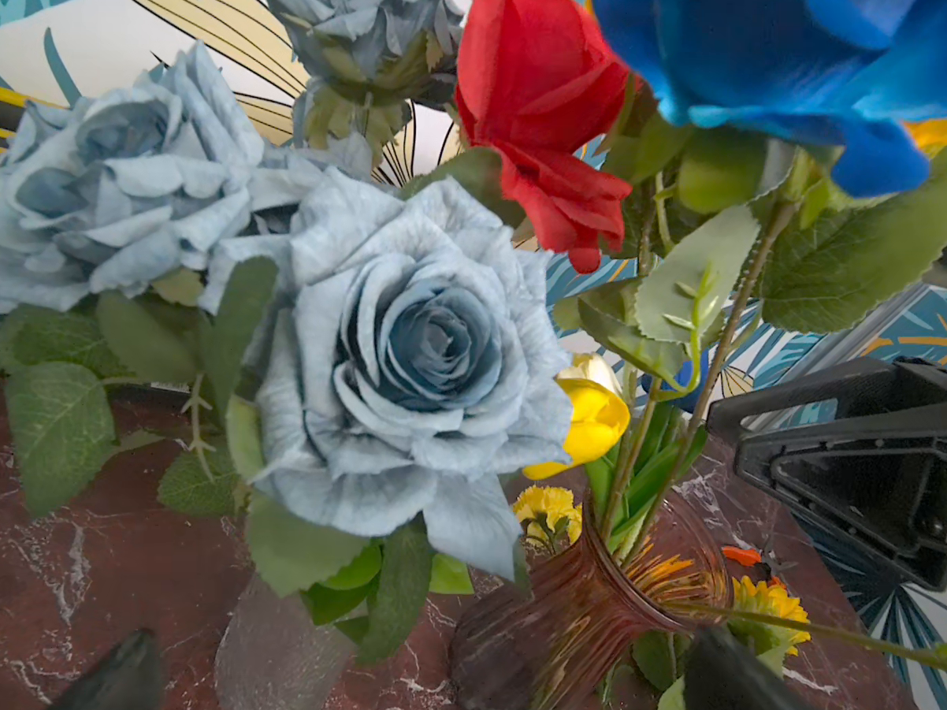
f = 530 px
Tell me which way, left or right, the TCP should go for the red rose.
right
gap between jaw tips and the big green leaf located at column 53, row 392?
127mm
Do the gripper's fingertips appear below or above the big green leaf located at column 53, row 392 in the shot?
below
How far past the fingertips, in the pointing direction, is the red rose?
118mm
